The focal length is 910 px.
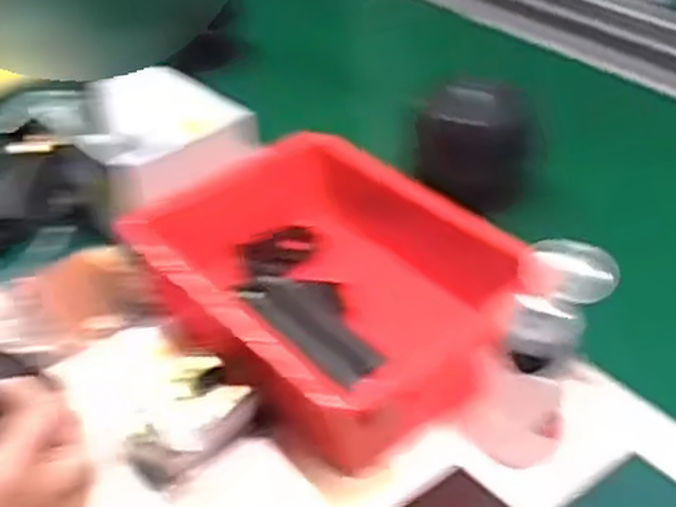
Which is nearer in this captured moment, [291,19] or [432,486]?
[432,486]

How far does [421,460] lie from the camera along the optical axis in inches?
24.79

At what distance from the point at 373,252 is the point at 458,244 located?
8.4cm

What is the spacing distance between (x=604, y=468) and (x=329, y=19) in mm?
1059

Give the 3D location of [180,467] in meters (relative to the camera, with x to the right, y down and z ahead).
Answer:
(-0.110, 0.150, 0.633)

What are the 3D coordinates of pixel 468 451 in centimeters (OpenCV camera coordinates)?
(9.1, 13.9, 63.2)

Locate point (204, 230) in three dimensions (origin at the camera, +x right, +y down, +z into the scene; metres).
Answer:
(-0.120, -0.020, 0.825)

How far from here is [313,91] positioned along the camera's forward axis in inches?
63.07

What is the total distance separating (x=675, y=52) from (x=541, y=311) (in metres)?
0.78

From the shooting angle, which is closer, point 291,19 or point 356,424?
point 356,424

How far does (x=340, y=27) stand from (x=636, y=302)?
710 mm

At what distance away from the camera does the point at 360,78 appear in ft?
5.06

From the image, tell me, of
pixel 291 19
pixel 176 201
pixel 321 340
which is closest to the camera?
pixel 321 340

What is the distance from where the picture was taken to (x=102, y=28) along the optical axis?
2.01 metres

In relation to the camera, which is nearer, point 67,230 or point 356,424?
point 356,424

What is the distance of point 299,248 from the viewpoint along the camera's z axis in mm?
807

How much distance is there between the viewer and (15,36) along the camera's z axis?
6.382ft

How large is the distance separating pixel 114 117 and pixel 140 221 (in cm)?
11.4

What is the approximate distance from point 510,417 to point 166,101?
0.41 m

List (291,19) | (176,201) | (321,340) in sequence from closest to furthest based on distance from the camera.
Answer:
(321,340) → (176,201) → (291,19)

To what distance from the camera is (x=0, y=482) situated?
1.377 ft

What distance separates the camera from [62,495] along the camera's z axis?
0.45 metres

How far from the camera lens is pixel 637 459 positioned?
24.57 inches
